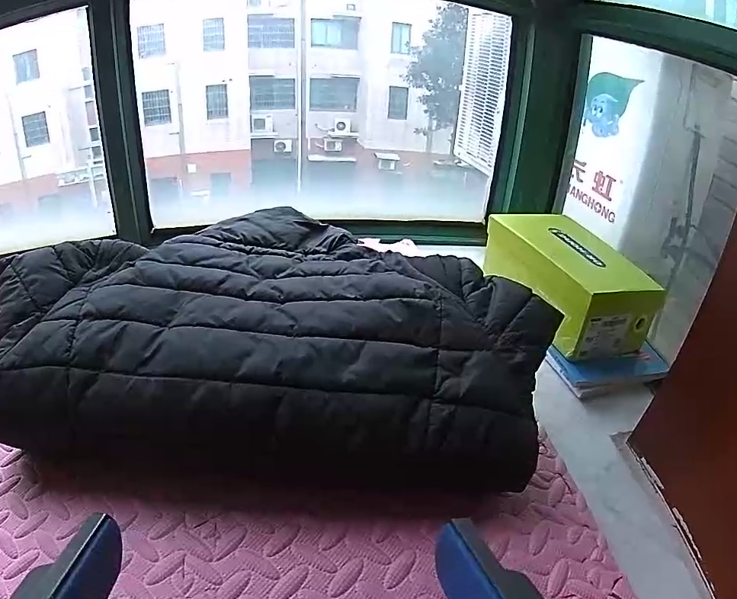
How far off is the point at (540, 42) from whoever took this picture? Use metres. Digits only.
0.534
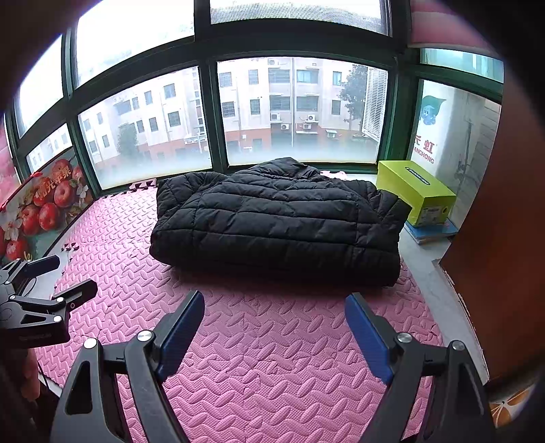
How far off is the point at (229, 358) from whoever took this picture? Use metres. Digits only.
0.219
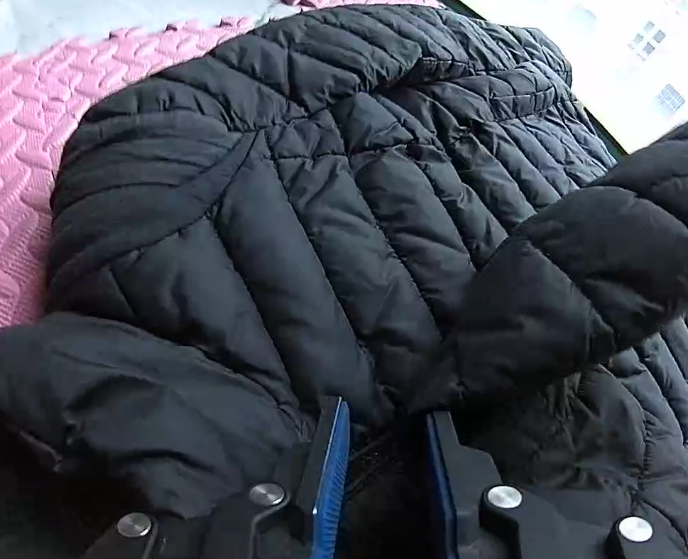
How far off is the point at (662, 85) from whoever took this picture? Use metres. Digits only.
0.393
